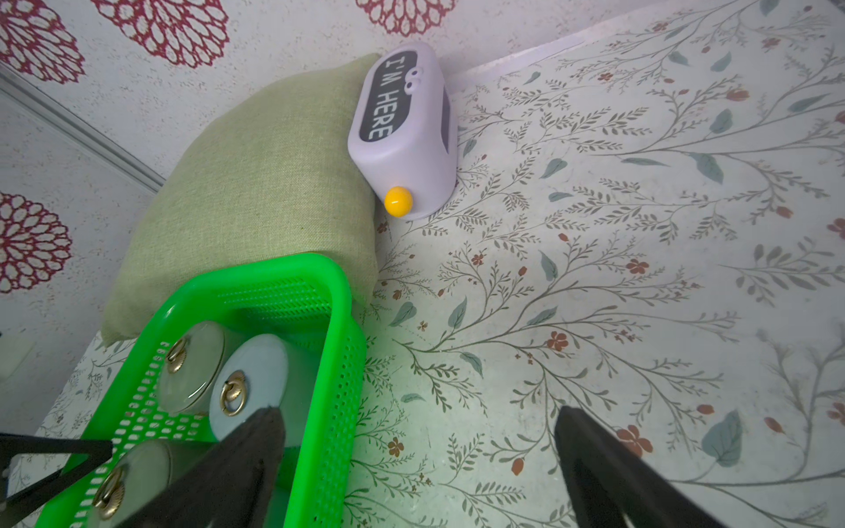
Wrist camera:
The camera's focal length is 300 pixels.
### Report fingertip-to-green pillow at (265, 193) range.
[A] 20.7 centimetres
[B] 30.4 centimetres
B

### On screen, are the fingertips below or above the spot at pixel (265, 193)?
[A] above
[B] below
B

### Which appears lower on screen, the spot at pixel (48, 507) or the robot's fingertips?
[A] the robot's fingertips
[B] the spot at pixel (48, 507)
B

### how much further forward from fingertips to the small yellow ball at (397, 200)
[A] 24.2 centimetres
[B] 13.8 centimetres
A

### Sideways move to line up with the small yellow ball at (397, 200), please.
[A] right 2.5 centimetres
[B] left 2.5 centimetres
B

